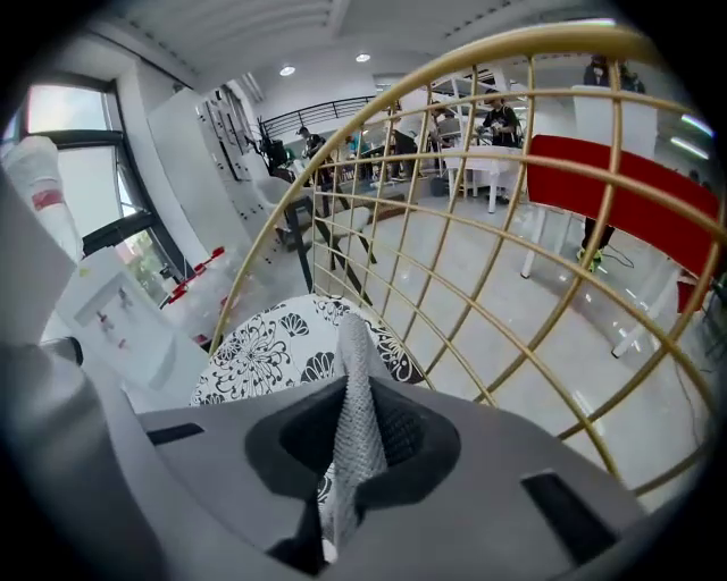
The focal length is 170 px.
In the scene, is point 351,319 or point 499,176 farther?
point 499,176

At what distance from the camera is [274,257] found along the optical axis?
1657 mm

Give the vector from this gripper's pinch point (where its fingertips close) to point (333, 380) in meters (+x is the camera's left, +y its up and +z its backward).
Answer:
(0.009, 0.001, 0.009)

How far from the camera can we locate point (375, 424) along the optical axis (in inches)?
3.20

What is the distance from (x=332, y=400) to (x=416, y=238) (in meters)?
1.64

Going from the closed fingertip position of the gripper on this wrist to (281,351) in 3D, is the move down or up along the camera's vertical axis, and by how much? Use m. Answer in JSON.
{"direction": "down", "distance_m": 0.037}

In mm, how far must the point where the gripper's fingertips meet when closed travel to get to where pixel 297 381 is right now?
153

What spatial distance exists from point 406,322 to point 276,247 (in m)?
1.68

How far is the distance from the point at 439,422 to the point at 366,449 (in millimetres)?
44

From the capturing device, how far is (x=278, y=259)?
1.75 metres

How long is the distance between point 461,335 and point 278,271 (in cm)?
164.4

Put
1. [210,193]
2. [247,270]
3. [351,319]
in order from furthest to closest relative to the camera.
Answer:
[210,193] → [247,270] → [351,319]

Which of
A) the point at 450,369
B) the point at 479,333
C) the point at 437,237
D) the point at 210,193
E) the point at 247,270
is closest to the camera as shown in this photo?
the point at 247,270

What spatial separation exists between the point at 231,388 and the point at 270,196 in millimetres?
855

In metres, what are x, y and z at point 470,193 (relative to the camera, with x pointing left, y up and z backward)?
(-1.850, 1.683, -2.311)

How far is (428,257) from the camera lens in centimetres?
125.1

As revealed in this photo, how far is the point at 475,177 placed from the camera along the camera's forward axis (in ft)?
6.63

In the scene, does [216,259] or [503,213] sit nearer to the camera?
[216,259]

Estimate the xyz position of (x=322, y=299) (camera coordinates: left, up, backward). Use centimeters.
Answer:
(5.7, -0.7, -26.0)

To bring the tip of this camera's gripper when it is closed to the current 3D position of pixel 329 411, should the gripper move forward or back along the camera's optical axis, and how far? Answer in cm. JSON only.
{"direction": "back", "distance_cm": 2.8}

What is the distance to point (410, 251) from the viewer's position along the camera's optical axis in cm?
136.0

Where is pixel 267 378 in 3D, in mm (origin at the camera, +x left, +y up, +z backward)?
(141, -129, -232)

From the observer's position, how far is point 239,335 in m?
0.28

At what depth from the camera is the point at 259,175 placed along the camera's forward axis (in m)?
1.70

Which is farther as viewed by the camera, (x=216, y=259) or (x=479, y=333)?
(x=216, y=259)

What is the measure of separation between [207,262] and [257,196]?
1.07 metres

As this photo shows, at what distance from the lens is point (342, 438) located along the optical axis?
0.257 feet
